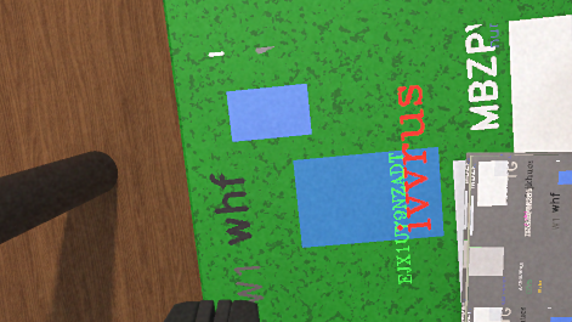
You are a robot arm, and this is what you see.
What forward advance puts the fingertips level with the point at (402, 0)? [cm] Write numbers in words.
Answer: Twenty-three centimetres
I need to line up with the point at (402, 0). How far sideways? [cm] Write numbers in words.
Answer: Right by seven centimetres
